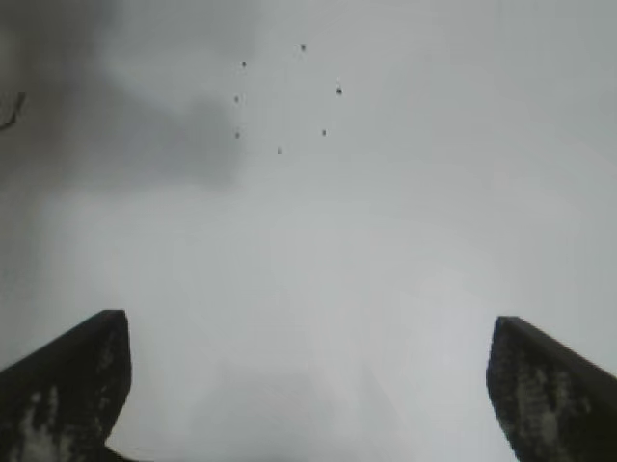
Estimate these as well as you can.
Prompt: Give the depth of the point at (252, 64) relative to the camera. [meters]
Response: 0.383 m

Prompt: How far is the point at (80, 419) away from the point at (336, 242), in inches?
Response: 10.5 in

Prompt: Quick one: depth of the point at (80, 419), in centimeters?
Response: 9.8 cm

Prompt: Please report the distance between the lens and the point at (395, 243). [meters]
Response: 0.356 m

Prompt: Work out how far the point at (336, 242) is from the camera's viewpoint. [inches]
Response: 14.0 in

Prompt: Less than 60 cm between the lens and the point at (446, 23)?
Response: Yep

